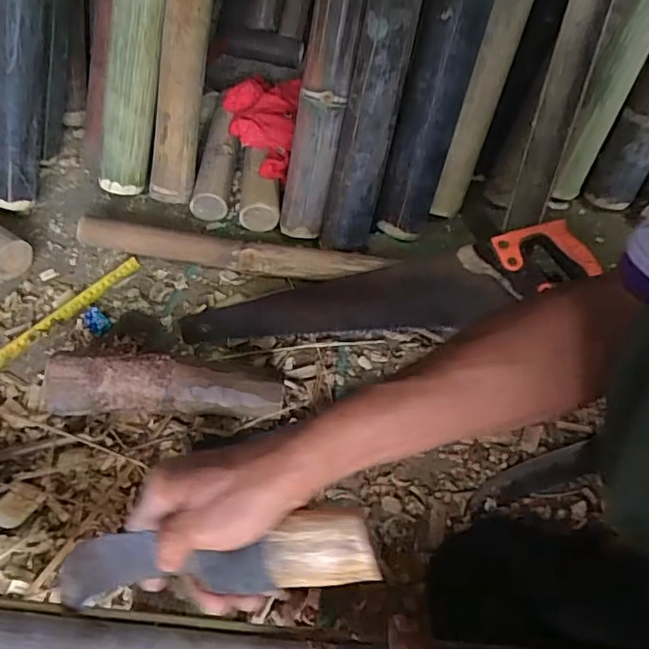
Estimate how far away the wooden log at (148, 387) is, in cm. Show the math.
Edges: (42, 384), (284, 388)
Real size: about 26.2 cm
Apparent size = sqrt((284 - 42)^2 + (388 - 384)^2) = 242 px
Focal length: about 550 px
Distance = focal length * real size / apparent size = 550 * 26.2 / 242 = 59.5 cm
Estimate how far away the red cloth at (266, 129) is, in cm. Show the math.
Edges: (260, 78), (260, 176)
Real size: about 15.5 cm
Apparent size = 176 - 78 = 98 px
Distance = focal length * real size / apparent size = 550 * 15.5 / 98 = 87.0 cm
